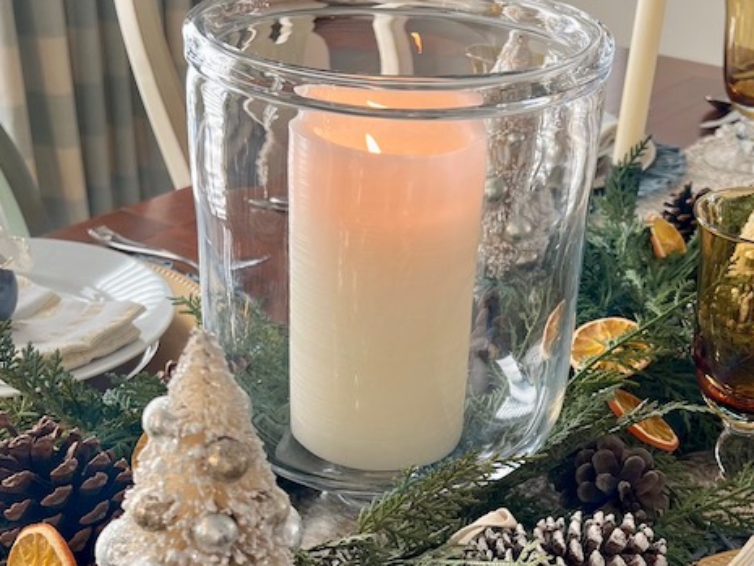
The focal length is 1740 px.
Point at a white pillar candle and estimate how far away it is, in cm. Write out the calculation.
Position in the image: (381, 279)
Edge pixels: (375, 471), (388, 91)
Apparent span = √((388 − 375)² + (471 − 91)²) = 380 px
Actual span ≈ 17.6 cm
Distance from the camera = focal length × actual span / apparent span = 1740 × 17.6 / 380 = 80.6 cm
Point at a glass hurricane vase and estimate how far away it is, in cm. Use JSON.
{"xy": [394, 214], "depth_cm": 79.1}
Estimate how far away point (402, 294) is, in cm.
80.5
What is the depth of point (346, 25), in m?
0.957
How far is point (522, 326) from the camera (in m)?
0.864
